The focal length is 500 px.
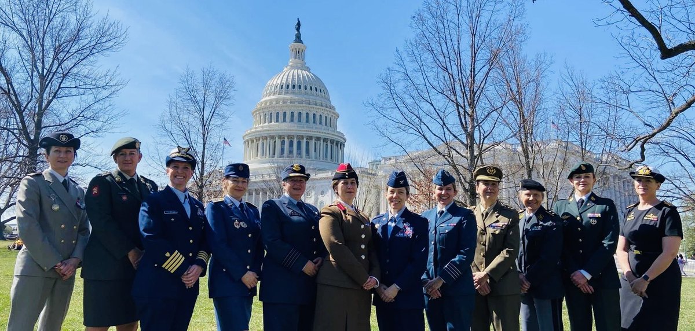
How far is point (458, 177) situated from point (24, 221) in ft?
30.4

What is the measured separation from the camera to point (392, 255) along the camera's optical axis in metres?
5.59

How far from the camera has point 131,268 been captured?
18.0 ft

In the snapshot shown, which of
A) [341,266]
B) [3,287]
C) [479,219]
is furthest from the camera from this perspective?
[3,287]

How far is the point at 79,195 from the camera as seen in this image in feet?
19.7

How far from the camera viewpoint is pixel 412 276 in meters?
5.41

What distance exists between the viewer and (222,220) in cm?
557

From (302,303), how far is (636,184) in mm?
4532

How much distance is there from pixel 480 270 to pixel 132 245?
13.1ft

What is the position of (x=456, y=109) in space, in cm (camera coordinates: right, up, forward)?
(268, 138, 1223)

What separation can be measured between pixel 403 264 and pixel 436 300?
688 millimetres

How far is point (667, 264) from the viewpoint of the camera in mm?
5930

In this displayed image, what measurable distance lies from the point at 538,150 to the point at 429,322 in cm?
1128

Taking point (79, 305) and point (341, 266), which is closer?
point (341, 266)

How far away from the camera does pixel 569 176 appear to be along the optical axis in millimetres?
6703

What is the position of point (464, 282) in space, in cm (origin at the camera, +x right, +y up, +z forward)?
(132, -132, 564)

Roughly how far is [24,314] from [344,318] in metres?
3.41

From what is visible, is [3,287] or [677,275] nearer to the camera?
[677,275]

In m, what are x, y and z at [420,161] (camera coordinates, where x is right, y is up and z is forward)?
(1.97, 0.10, 13.52)

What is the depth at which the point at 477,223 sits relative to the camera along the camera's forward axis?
628 cm

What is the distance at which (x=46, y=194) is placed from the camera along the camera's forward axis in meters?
5.60

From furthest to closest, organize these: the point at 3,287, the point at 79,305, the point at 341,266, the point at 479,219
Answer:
the point at 3,287
the point at 79,305
the point at 479,219
the point at 341,266
